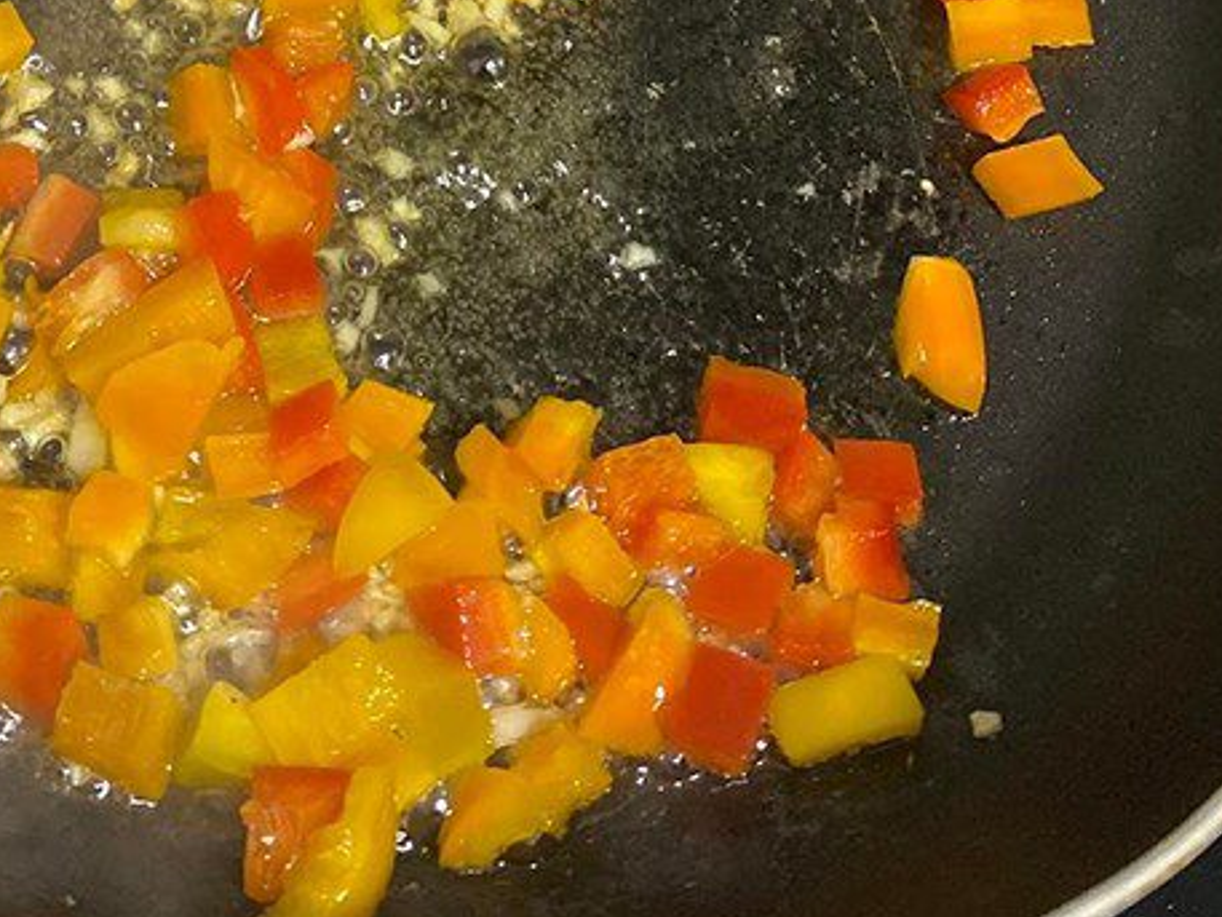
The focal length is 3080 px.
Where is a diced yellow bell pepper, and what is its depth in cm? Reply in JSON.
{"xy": [332, 883], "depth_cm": 40.6}
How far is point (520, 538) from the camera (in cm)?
44.4
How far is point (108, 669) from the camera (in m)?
0.43
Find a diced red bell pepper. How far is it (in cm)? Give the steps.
Pixel: (717, 709)
Opposite edges: (704, 765), (734, 650)
Size in pixels = sqrt((734 - 704)^2 + (765 - 650)^2) = 119 px
Actual size ≈ 1.6 cm
Distance from the camera = focal length * actual size / size in pixels = 3080 * 1.6 / 119 = 41.4 cm
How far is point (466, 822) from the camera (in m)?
0.42
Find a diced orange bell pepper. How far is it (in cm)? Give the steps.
Pixel: (942, 332)
Opposite edges: (923, 255), (958, 407)
Size in pixels = sqrt((958 - 923)^2 + (407 - 255)^2) = 156 px
Actual size ≈ 2.4 cm
Distance from the camera = focal length * actual size / size in pixels = 3080 * 2.4 / 156 = 47.4 cm
